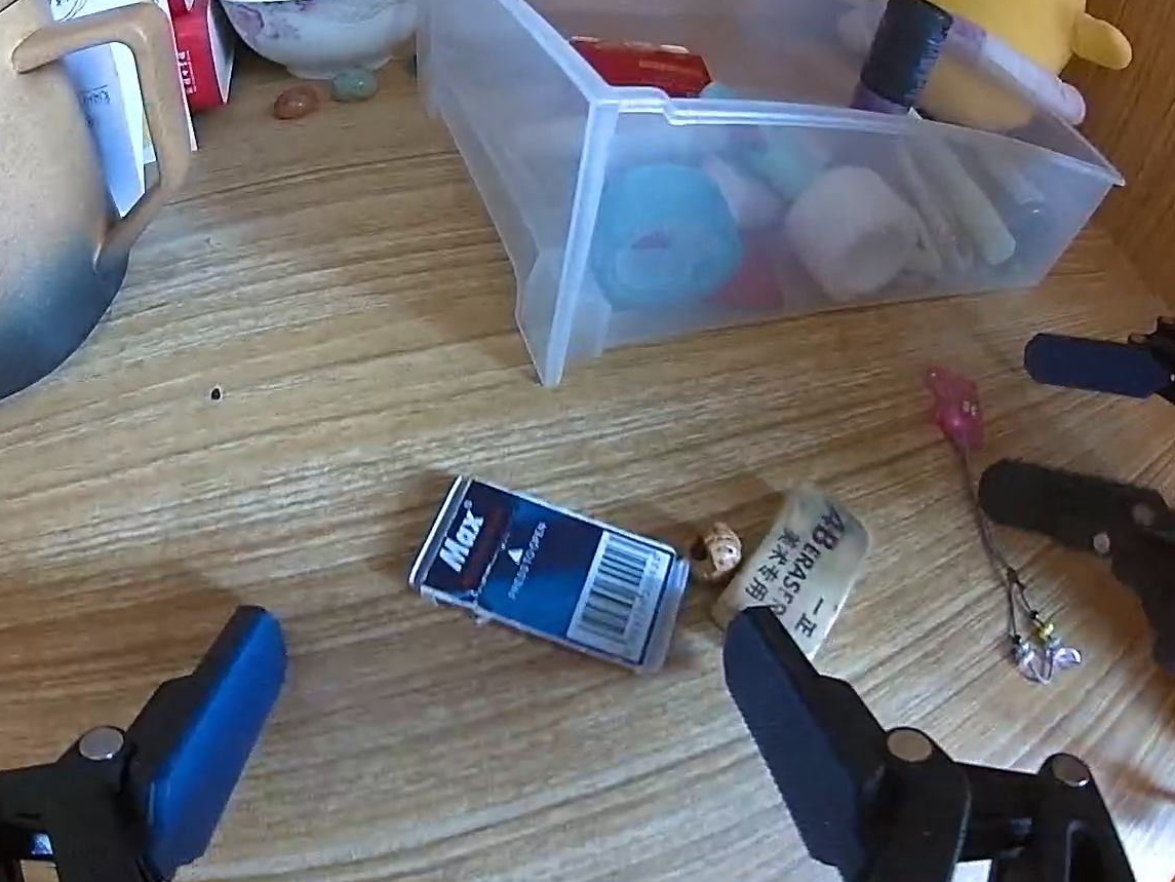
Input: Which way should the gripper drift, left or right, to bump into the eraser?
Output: Right.
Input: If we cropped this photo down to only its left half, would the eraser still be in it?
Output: No.
